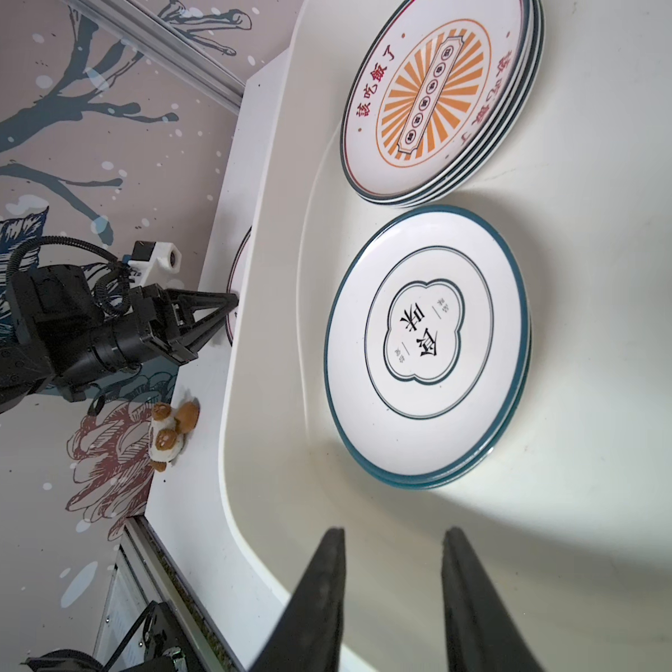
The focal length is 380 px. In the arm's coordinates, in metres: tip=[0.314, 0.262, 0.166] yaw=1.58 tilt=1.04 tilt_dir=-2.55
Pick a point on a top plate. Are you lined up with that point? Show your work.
Top plate: at (430, 89)
Spot straight below the gripper: (579, 504)
Error right in the image ≈ -0.055 m
Error up in the image ≈ 0.284 m
Image right, in the arm's axes = (cos(yaw), sin(yaw)) = (cos(1.58), sin(1.58)) = (-0.009, 1.000)
Image up, in the arm's axes = (-sin(yaw), cos(yaw)) = (-1.000, -0.009)
Move = error right × image right + error up × image up = -0.055 × (-0.009, 1.000) + 0.284 × (-1.000, -0.009) = (-0.284, -0.058) m
Target = tip + move = (0.314, 0.262) + (-0.284, -0.058) = (0.030, 0.204) m
Length of the move = √((-0.284)² + (-0.058)²) = 0.290 m
Lined up (within 0.02 m)? 0.290 ≥ 0.02, so no
